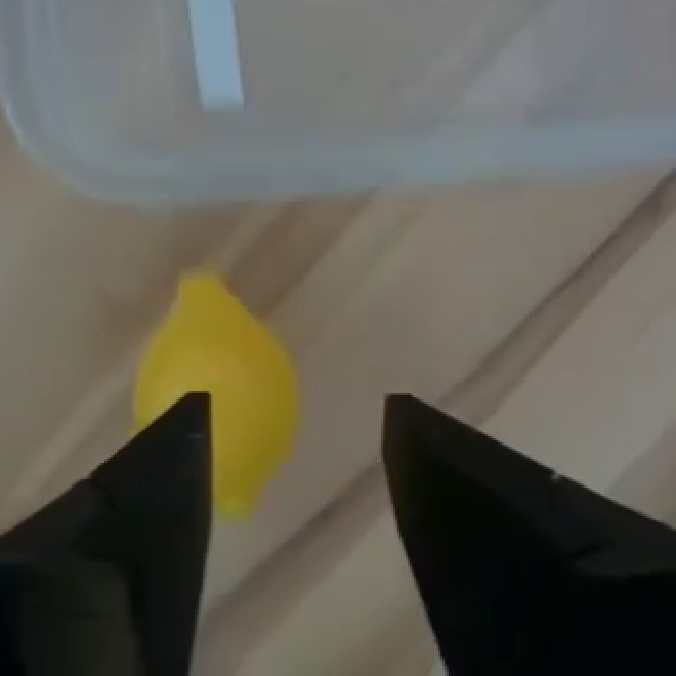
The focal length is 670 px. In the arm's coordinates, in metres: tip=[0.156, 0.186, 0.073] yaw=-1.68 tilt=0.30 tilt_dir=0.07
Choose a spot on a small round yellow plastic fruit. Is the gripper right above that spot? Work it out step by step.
Small round yellow plastic fruit: at (216, 355)
Spot straight below the gripper: (293, 369)
Offset right in the picture ~ -0.021 m
Offset up in the picture ~ 0.005 m
Picture right, in the arm's axes = (cos(yaw), sin(yaw)) = (cos(-1.68), sin(-1.68)) = (-0.109, -0.994)
Picture up, in the arm's axes = (-sin(yaw), cos(yaw)) = (0.994, -0.109)
Move = offset right * picture right + offset up * picture up = -0.021 * (-0.109, -0.994) + 0.005 * (0.994, -0.109) = (0.007, 0.020) m
Target = tip + move = (0.156, 0.186) + (0.007, 0.020) = (0.163, 0.206) m
Distance to move = sqrt(0.007**2 + 0.020**2) = 0.021 m
Lined up (within 0.02 m)? 0.021 >= 0.02, so no
